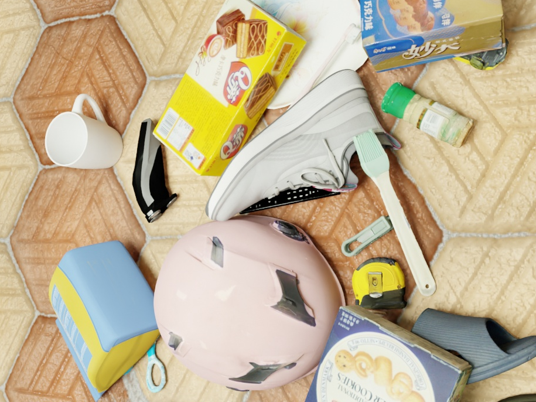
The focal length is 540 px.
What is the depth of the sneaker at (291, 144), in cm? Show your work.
Edges: (211, 218), (366, 90)
True size parallel to the image plane ≈ 25.6 cm
Apparent size = √((366 − 211)² + (218 − 90)²) = 201 px
Distance from the camera = focal length × true size ÷ apparent size = 540 × 25.6 ÷ 201 = 68.8 cm
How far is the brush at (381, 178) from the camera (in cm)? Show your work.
Edges: (361, 133), (435, 290)
True size parallel to the image plane ≈ 21.2 cm
Apparent size = √((435 − 361)² + (290 − 133)²) = 174 px
Distance from the camera = focal length × true size ÷ apparent size = 540 × 21.2 ÷ 174 = 65.8 cm
